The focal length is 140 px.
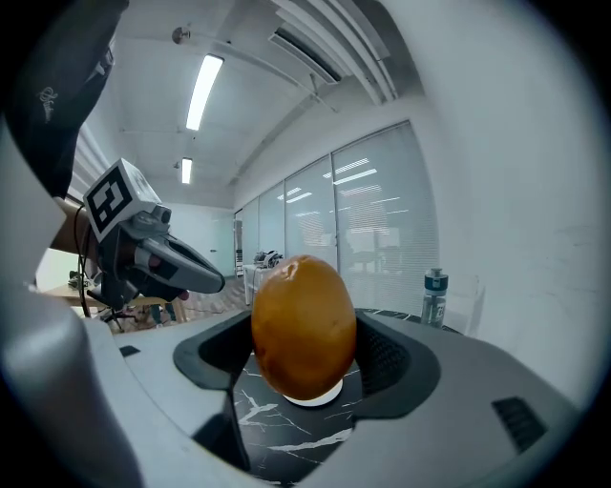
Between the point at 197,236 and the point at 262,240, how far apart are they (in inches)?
94.19

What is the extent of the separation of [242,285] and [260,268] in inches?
80.68

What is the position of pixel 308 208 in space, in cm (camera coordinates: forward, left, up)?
(213.0, -4.4, 50.6)

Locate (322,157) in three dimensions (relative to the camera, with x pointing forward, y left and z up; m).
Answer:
(1.903, -0.236, 1.218)

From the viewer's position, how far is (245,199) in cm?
383.9

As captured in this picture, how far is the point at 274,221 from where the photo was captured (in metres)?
2.812

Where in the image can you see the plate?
[330, 395]

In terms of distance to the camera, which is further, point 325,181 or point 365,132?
point 325,181

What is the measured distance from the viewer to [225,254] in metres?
4.326

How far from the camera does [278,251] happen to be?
271.6 cm

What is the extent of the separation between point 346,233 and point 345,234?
0.087ft

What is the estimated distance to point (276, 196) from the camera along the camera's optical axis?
2.755 metres

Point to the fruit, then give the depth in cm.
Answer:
[304, 326], 5.6 cm

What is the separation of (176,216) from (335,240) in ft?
14.904

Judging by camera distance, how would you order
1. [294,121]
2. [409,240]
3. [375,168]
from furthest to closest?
1. [294,121]
2. [375,168]
3. [409,240]

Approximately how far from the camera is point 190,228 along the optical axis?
3.658 metres

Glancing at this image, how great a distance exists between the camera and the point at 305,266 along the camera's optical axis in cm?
7.3

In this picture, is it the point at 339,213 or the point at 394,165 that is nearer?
the point at 394,165

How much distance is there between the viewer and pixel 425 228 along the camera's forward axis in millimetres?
1072
